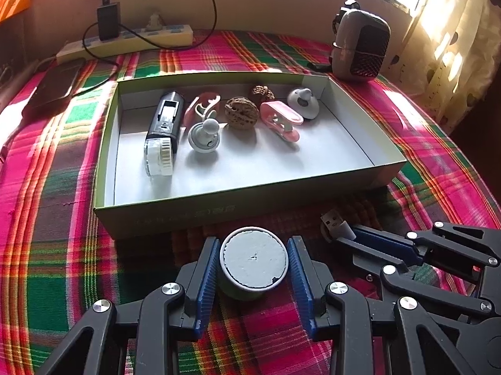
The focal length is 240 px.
- If the image is rotated 180 degrees, which side of the power strip does the pink clip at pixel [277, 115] end up on: left or right?
- Left
- An arrow in the image starts at the power strip and ends at the pink clip. Ignoring vertical movement, which way does it point, left or right?
- Right
- Suppose both were swapped for identical balls at the same spots. Which ball would appear tinier, the power strip or the pink clip?
- The power strip
- When rendering a z-buffer whose values increase with distance from the camera, which has the larger value, the pink clip or the power strip?
- The power strip
